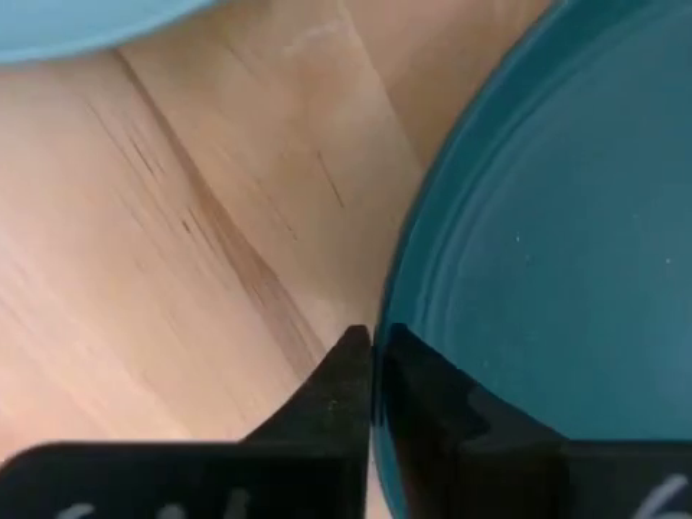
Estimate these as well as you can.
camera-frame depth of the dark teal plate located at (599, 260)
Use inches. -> 4.9in
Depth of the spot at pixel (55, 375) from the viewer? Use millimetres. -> 130mm
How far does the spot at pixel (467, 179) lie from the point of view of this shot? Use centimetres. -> 11.2cm
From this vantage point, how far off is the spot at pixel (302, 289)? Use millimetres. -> 132mm
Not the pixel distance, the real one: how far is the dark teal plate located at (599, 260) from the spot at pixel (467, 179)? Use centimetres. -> 4.4cm
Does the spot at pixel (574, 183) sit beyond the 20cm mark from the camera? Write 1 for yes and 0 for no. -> 0
